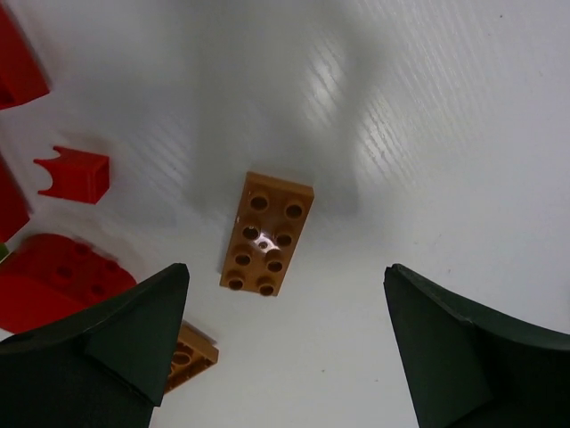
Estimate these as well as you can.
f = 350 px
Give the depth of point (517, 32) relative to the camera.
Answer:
13.3 centimetres, roughly.
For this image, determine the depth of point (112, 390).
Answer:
It's 8.5 centimetres away.
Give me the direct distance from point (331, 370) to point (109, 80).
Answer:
I get 21.4 centimetres.
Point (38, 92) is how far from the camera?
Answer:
Depth: 12.9 centimetres.
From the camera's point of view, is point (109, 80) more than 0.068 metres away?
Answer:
Yep.
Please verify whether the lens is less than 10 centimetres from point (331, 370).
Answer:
Nope.
